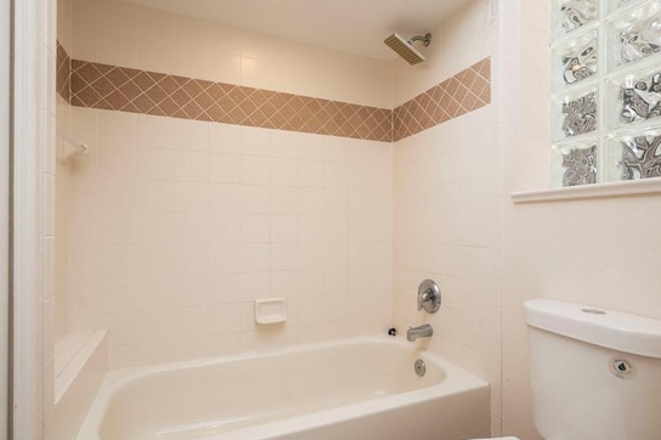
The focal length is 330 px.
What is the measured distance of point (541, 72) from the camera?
52.6 inches

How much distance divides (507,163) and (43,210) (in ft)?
4.95

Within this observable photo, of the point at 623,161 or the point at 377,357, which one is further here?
the point at 377,357

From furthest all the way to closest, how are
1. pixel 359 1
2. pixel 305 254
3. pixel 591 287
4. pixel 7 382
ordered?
1. pixel 305 254
2. pixel 359 1
3. pixel 591 287
4. pixel 7 382

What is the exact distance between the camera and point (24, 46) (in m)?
0.74

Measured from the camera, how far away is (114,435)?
1.28 metres

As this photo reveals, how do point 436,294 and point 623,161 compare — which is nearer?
point 623,161

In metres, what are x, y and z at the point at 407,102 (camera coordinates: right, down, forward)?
(0.45, -0.69, 1.94)

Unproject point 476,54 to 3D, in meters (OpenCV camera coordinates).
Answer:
(0.65, -0.74, 1.47)

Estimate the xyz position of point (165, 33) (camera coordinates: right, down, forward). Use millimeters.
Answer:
(-798, -904, 1618)

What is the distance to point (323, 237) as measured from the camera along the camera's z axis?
1894mm

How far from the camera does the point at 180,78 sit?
1.63m

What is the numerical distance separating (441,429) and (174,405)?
3.85 ft

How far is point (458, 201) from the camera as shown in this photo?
156 cm

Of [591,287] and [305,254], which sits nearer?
[591,287]

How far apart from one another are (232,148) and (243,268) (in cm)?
62

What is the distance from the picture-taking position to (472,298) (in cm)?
148

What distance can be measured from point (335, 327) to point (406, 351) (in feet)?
1.34

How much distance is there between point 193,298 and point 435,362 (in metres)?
1.22

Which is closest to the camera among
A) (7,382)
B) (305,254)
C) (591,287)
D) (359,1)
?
(7,382)

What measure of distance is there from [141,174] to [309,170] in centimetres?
83

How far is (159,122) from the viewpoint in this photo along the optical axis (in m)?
1.59

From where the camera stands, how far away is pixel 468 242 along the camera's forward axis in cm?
150
